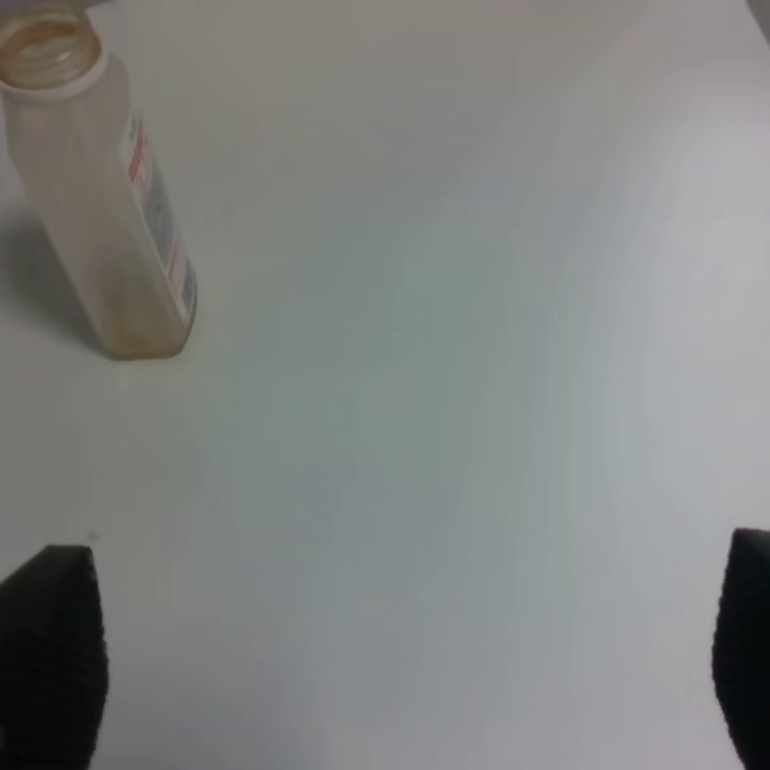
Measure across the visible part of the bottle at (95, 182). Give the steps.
Physical size ≈ 4.8 cm
Endpoints: (32, 204), (156, 162)
Apparent size = √((156 - 32)² + (204 - 162)²) = 131 px
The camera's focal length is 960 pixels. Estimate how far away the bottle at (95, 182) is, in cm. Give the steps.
Depth = focal length · physical size / apparent size = 960 · 4.8 / 131 = 35.2 cm
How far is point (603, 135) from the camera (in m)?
0.486
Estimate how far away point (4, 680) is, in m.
0.090
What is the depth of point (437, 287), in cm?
42.9
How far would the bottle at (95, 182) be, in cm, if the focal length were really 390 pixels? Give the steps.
Depth = focal length · physical size / apparent size = 390 · 4.8 / 131 = 14.3 cm
